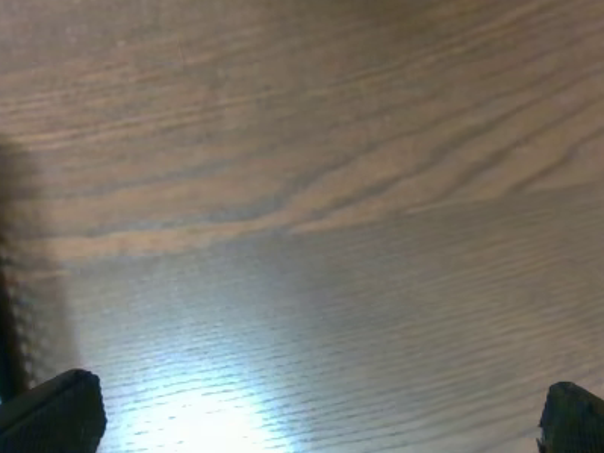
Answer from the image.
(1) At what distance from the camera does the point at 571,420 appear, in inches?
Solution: 3.3 in
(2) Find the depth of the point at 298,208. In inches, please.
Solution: 12.2 in
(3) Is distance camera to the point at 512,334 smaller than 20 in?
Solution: Yes
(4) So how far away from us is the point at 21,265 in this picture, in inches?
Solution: 12.3 in
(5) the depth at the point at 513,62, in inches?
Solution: 12.0 in
